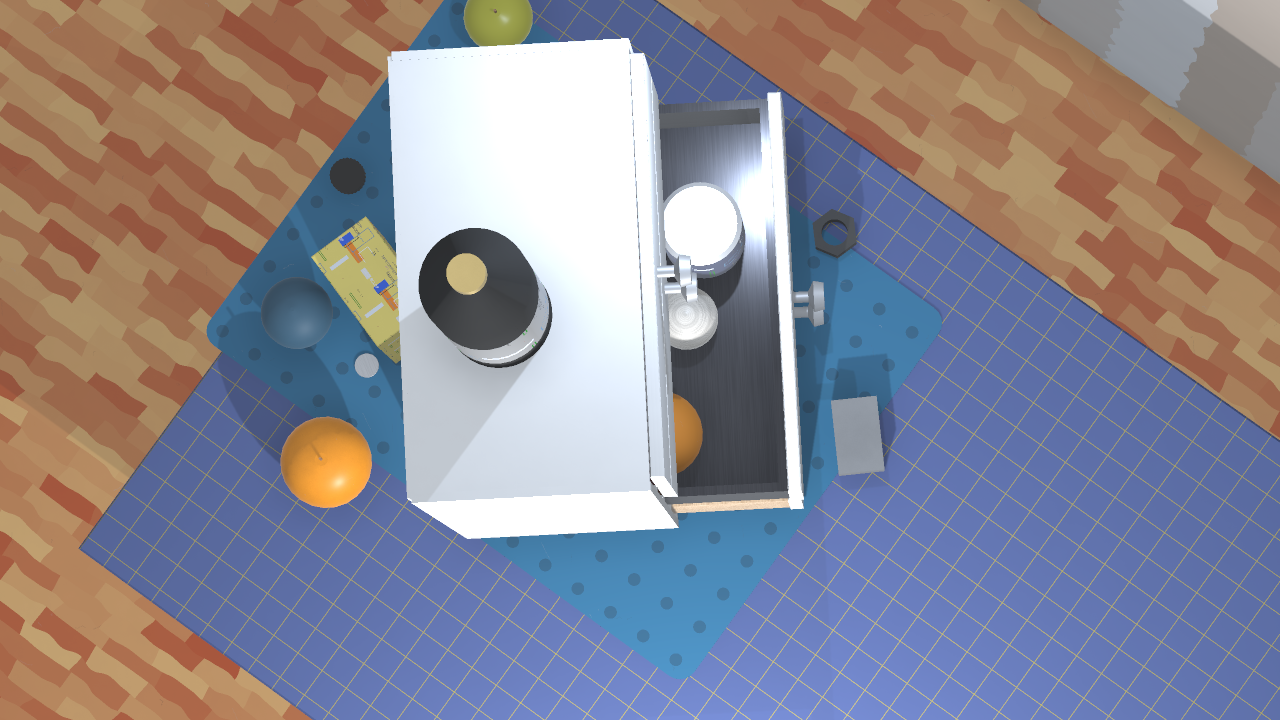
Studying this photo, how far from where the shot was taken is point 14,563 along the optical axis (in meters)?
5.281

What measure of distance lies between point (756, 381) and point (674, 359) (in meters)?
0.077

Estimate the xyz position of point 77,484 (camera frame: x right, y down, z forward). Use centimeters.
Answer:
(-61.6, 13.6, 528.6)

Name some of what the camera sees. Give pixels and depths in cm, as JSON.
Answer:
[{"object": "block", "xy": [857, 435], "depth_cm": 444.5}, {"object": "nut", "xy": [828, 219], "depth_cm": 447.1}]

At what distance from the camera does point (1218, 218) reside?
524.8 centimetres

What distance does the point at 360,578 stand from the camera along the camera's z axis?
14.714ft

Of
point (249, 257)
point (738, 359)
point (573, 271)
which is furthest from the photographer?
point (249, 257)

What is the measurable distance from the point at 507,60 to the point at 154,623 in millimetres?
1445

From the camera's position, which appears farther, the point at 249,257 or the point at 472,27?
the point at 249,257

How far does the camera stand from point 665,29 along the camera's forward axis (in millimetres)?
4518

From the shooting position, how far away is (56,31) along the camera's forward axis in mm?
5334

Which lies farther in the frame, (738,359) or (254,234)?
(254,234)

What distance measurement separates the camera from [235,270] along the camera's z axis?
5299 mm

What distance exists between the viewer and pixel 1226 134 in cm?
519.0

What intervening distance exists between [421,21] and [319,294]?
2.995 ft

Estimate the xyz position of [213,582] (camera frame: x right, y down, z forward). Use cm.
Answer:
(-39.7, 20.7, 449.2)

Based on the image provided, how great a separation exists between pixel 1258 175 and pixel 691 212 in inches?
46.62

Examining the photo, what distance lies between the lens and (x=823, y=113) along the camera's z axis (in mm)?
5281
